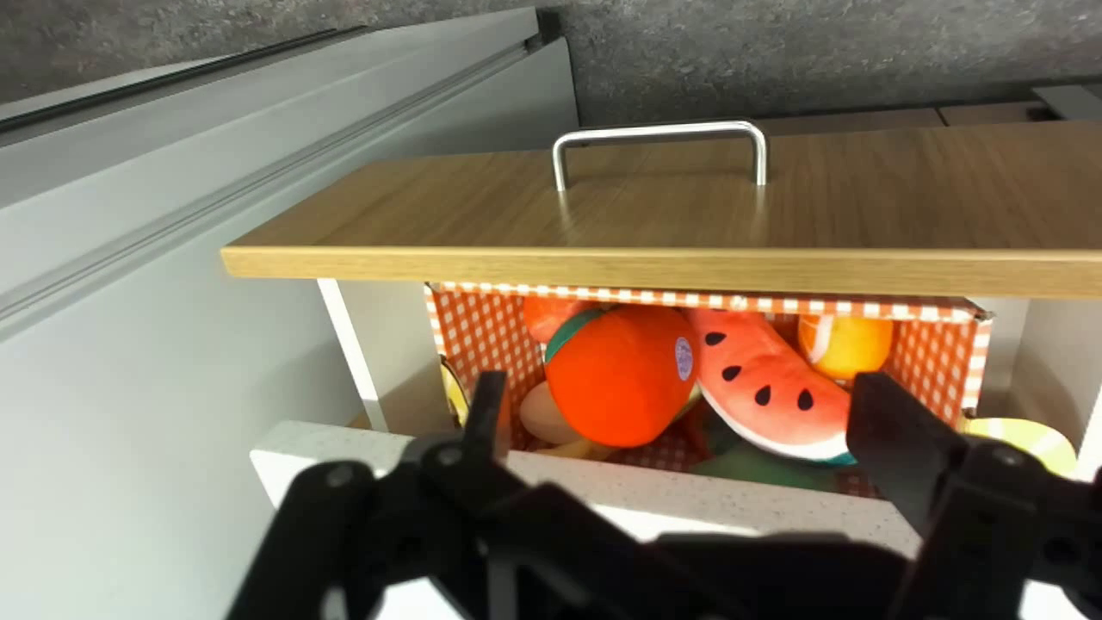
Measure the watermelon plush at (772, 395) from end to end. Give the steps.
True size ~ 10.2 cm
Endpoints: (689, 319), (848, 464)
Size in the image = sqrt((848 - 689)**2 + (464 - 319)**2) = 215 px
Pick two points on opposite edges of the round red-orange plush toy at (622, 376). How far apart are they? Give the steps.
True size ~ 7.6 cm
Endpoints: (547, 376), (696, 376)
Size in the image = 696 - 547 = 149 px
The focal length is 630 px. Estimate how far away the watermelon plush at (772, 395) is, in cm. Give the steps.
Distance = focal length * true size / size in the image = 630 * 10.2 / 215 = 29.9 cm
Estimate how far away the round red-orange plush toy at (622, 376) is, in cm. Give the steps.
Distance = focal length * true size / size in the image = 630 * 7.6 / 149 = 32.1 cm
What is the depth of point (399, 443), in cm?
35.5
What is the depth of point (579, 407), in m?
0.321
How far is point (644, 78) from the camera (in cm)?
103.8
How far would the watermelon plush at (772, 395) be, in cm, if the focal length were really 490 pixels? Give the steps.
Distance = focal length * true size / size in the image = 490 * 10.2 / 215 = 23.2 cm
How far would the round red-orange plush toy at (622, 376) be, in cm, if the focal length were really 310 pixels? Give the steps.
Distance = focal length * true size / size in the image = 310 * 7.6 / 149 = 15.8 cm
